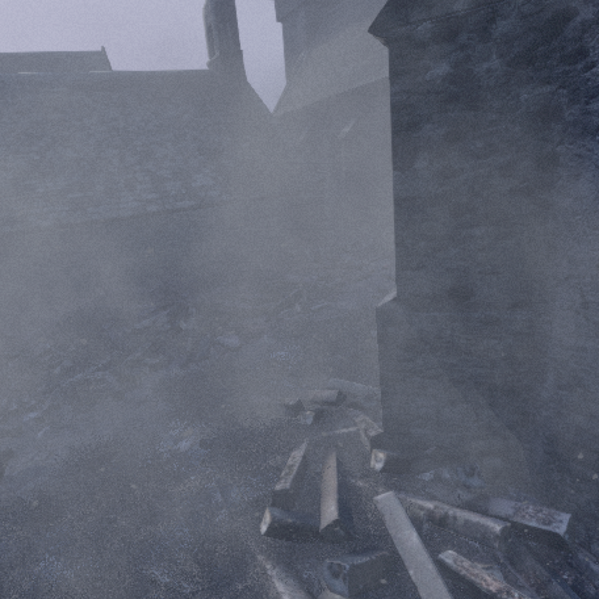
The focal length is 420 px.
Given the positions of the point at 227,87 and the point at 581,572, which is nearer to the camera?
the point at 581,572

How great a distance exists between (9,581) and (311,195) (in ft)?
55.8

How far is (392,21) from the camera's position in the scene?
364cm

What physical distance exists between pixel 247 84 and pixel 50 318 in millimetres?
15601

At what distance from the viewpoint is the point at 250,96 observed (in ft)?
69.9

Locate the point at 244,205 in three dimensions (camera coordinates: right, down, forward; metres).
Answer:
(-2.33, -3.92, 17.55)

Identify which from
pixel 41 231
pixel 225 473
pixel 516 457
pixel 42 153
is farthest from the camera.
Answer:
pixel 42 153

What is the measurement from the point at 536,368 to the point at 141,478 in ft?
14.3

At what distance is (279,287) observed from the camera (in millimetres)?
11981

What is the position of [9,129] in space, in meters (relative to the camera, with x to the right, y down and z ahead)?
(-11.42, -6.69, 15.79)

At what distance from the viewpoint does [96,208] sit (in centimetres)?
1484

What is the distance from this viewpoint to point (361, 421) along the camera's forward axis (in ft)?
18.2

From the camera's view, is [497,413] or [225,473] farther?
[225,473]

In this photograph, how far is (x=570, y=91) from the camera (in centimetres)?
331

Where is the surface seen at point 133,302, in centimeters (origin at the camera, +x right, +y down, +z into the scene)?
(-514, 11, 1255)

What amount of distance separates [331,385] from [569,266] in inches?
150

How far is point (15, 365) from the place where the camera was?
27.6 ft

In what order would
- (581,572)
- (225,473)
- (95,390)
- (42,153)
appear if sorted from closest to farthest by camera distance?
(581,572) < (225,473) < (95,390) < (42,153)

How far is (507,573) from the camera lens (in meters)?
3.84

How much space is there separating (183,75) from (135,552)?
2215cm

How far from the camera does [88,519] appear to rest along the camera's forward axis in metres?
4.51

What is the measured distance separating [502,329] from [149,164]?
1612 cm

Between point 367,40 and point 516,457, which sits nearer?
point 516,457
